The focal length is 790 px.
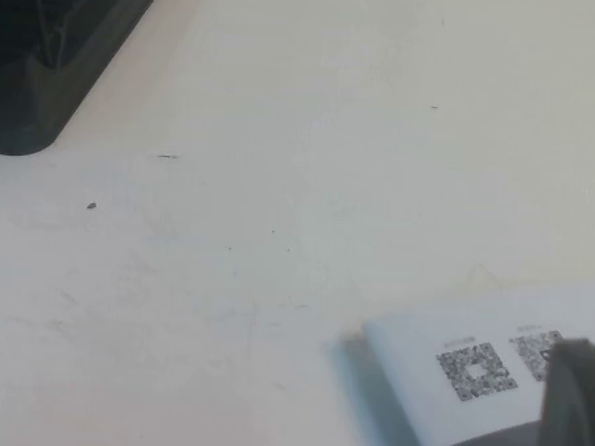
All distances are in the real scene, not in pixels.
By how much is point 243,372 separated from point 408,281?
8.1 cm

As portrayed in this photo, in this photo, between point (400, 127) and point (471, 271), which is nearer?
point (471, 271)

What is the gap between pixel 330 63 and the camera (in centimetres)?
45.0

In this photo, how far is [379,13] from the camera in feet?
1.655

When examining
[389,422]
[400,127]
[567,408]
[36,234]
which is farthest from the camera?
[400,127]

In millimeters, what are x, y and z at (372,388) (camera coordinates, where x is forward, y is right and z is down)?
(274, 26, 57)

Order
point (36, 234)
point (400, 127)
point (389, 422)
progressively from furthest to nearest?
point (400, 127) > point (36, 234) > point (389, 422)

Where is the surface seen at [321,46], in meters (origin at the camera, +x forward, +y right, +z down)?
(0.466, 0.014, -0.102)

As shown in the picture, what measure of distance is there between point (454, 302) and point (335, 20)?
251mm

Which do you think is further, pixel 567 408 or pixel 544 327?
pixel 544 327

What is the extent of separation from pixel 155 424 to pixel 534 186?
212mm

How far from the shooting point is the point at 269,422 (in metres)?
0.260

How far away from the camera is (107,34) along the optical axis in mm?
422

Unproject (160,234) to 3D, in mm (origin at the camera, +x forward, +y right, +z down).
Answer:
(328, -56, 5)

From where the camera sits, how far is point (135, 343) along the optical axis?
0.924 feet

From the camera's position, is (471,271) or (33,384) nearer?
(33,384)

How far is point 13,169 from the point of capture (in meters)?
0.354

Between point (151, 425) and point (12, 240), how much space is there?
0.354ft

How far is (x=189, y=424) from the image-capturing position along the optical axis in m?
0.258

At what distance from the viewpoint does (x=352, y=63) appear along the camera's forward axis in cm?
45.2

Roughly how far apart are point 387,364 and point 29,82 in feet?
0.651

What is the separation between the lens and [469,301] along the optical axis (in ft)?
0.987

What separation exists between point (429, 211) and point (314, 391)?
11.5cm
